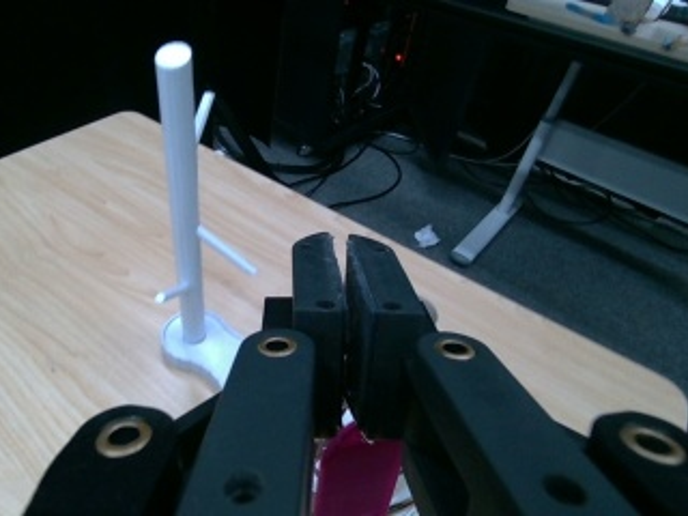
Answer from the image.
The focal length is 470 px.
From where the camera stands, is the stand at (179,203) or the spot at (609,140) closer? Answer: stand at (179,203)
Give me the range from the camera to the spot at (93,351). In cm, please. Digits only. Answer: 39.4
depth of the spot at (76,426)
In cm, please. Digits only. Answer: 34.4
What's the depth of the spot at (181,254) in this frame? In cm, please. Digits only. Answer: 33.4
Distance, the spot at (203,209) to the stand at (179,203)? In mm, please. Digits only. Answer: 263
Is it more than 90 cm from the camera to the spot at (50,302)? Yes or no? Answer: No
